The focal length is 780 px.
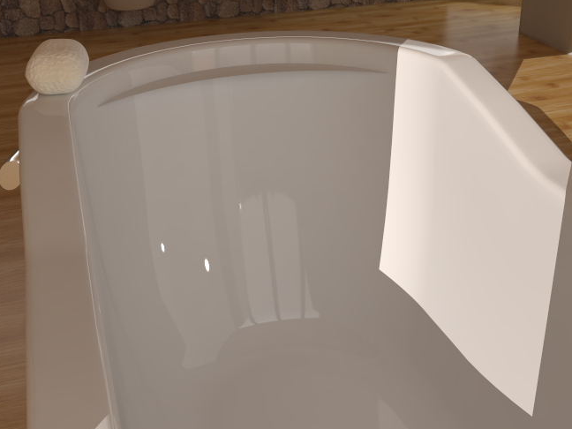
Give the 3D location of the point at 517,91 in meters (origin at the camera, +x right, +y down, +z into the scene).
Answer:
(1.03, -0.55, 3.46)

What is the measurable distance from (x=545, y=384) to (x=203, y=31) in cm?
364

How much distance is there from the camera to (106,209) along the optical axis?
1.51m

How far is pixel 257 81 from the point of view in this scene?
5.60 ft

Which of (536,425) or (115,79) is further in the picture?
(115,79)

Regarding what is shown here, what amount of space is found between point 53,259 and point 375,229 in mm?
853

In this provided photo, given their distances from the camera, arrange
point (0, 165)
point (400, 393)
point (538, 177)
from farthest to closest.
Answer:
point (0, 165), point (400, 393), point (538, 177)

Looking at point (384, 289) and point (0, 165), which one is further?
point (0, 165)

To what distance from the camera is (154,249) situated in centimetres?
166

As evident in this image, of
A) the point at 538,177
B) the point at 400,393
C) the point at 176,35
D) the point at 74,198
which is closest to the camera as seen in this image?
the point at 74,198

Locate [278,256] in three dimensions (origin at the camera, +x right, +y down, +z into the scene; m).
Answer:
(-0.02, 0.10, 1.80)

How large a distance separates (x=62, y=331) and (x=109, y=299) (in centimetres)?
47

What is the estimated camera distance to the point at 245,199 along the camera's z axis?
1.77 m

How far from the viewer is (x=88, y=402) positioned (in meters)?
0.80

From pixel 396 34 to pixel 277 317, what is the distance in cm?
294

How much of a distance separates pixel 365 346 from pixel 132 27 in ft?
11.2

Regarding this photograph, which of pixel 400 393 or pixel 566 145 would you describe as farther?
pixel 566 145

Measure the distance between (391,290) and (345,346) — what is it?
0.16 metres

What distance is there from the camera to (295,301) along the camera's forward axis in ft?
5.91

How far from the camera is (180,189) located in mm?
1702

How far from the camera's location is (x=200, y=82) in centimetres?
167

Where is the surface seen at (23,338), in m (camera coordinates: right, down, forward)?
(-0.63, 0.30, 1.91)

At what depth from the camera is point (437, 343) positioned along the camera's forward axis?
1.59m
